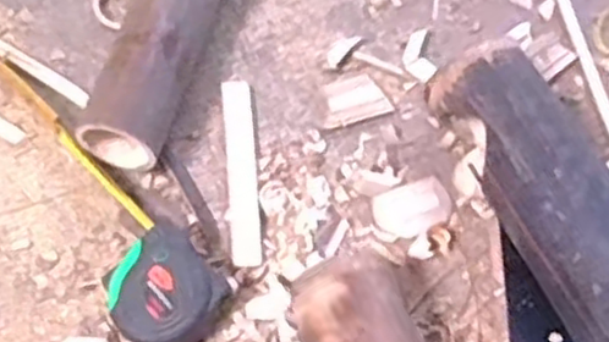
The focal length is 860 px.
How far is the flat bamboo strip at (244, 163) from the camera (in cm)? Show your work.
Edge pixels: (235, 81), (247, 268)
True span ≈ 15.0 cm
Span in pixels = √((247 - 235)² + (268 - 81)²) = 187 px
Distance from the camera = focal length · true span / span in pixels = 860 · 15.0 / 187 = 69.0 cm
